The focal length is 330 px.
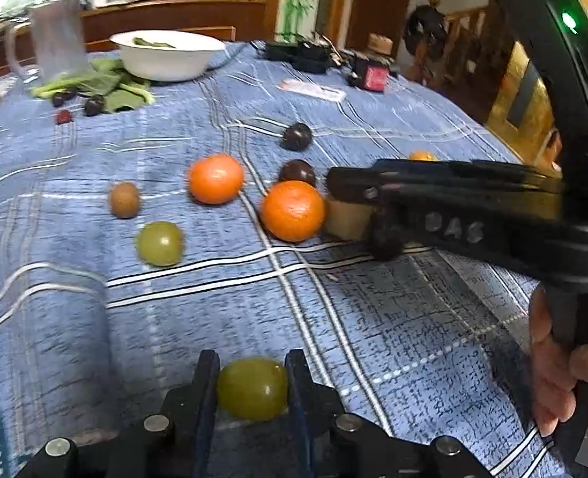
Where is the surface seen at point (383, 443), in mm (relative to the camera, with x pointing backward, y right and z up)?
(-66, 23, -48)

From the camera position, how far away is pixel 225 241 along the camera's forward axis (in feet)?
0.611

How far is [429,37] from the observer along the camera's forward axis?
2.631m

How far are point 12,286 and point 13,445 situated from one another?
7.9 centimetres

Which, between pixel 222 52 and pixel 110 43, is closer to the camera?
pixel 222 52

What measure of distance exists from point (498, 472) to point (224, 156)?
0.233 meters

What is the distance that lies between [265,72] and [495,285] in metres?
0.411

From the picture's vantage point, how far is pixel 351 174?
0.532 feet

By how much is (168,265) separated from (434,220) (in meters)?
0.127

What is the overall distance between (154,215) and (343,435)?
170 mm

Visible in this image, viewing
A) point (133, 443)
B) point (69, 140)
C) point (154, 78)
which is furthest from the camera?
point (154, 78)

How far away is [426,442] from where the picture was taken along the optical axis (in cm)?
11.5

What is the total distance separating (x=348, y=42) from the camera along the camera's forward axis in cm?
392.9

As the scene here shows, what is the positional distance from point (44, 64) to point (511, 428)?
615mm

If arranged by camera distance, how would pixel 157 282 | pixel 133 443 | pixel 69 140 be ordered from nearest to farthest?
1. pixel 133 443
2. pixel 157 282
3. pixel 69 140

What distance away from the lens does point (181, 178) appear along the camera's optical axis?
0.730ft

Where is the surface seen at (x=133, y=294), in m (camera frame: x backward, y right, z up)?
(-0.149, -0.080, -0.027)

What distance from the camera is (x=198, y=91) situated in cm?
35.1

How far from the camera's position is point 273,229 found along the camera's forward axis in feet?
0.595

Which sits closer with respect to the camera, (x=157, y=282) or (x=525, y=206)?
(x=525, y=206)

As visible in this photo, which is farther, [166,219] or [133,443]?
[166,219]

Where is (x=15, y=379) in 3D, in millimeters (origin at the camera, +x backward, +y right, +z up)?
(-97, -122, -60)

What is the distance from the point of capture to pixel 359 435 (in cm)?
6.9
